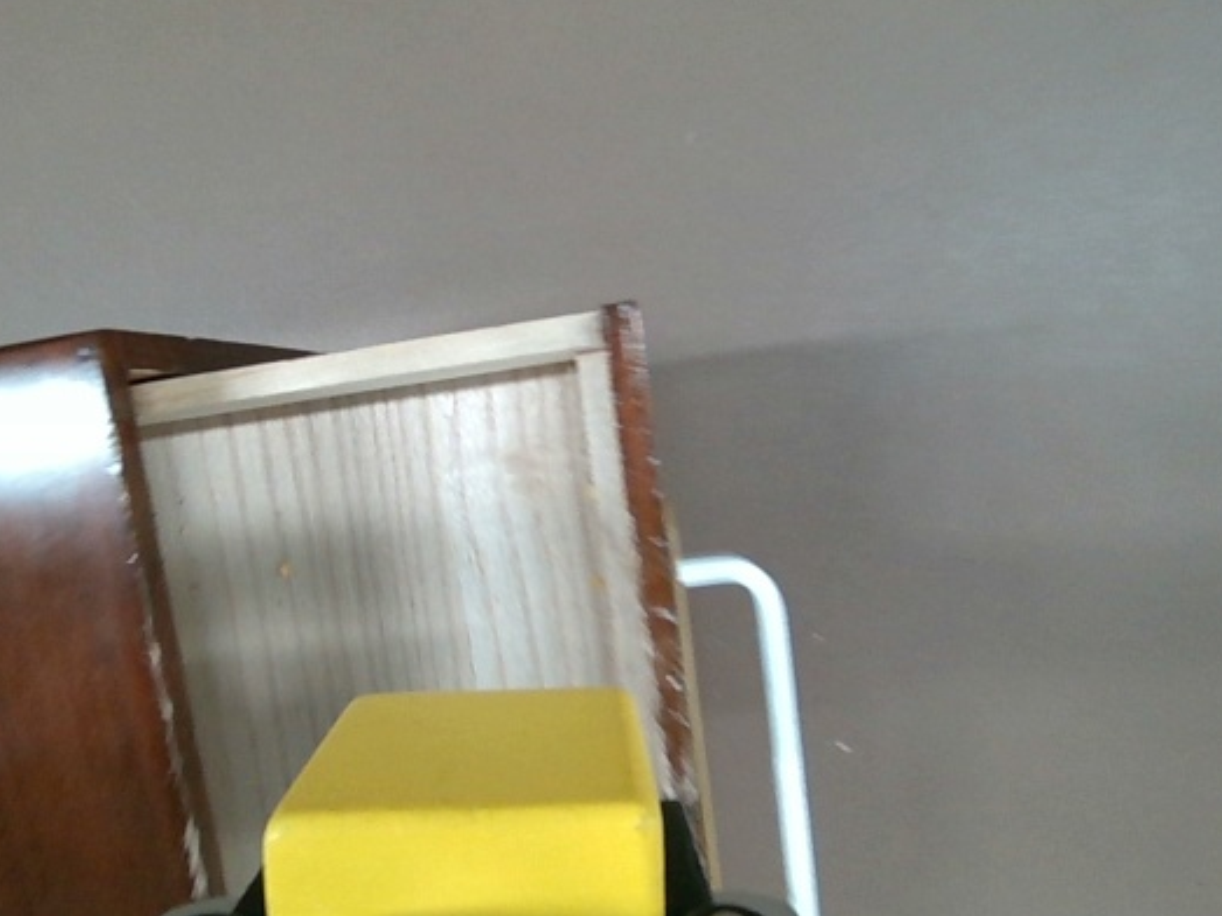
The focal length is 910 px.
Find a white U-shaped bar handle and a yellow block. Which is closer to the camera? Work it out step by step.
White U-shaped bar handle: at (709, 568), depth ≈ 28.1 cm
Yellow block: at (463, 849), depth ≈ 11.4 cm
Comparison: 11.4 < 28.1
Answer: yellow block
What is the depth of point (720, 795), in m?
0.442
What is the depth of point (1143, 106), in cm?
37.6
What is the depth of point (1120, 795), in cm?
41.2
